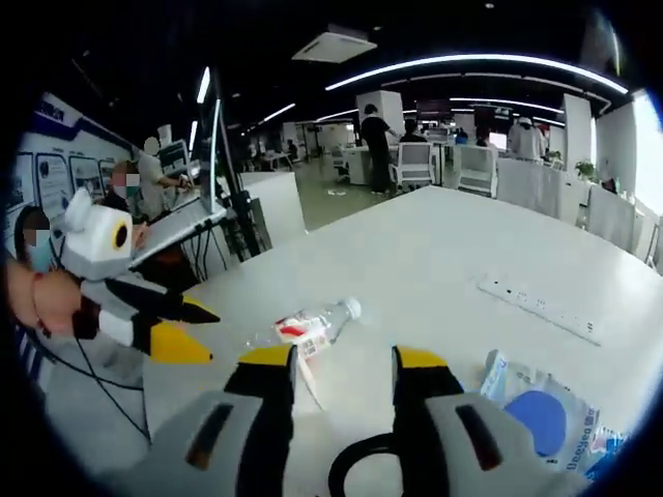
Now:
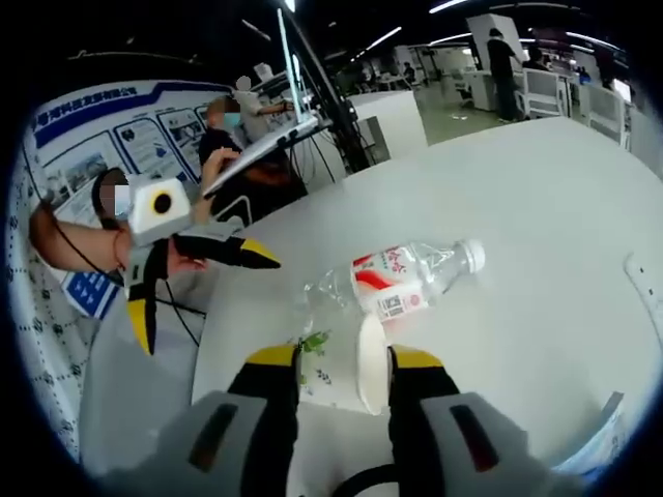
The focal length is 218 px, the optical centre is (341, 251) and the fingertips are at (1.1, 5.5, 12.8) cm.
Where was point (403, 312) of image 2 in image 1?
[315, 350]
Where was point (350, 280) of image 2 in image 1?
[277, 333]
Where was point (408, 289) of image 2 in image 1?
[316, 333]
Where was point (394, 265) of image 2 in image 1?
[304, 320]
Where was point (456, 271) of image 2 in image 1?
[344, 319]
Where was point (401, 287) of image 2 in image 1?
[311, 332]
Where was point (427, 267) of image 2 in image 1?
[324, 319]
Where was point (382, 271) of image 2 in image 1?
[298, 325]
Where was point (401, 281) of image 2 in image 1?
[310, 329]
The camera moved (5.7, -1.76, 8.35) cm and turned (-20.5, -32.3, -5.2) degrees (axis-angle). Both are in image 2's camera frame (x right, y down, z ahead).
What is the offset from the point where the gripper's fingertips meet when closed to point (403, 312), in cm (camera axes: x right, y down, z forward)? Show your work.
Same point in image 1: (315, 350)
Lens distortion: too large to triangulate
Depth by eye ~ 16.7 cm
Right of the camera ~ 5.1 cm
Down from the camera ~ 4.9 cm
Offset = (right, down, depth) - fingertips = (5.1, 4.9, 16.7) - (1.1, 5.5, 12.8) = (4.0, -0.6, 3.9) cm
Would closing now pinch that exact spot? no
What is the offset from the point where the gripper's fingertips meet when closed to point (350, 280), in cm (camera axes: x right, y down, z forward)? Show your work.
Same point in image 1: (277, 333)
Lens distortion: too large to triangulate
Depth by eye ~ 17.1 cm
Right of the camera = (x - centre x) * depth / focal length = (350 - 341) * 17.1 / 218 = 0.7 cm
Down from the camera = (y - centre y) * depth / focal length = (280 - 251) * 17.1 / 218 = 2.3 cm
Offset = (right, down, depth) - fingertips = (0.7, 2.3, 17.1) - (1.1, 5.5, 12.8) = (-0.4, -3.2, 4.3) cm
Would closing now pinch that exact spot? no
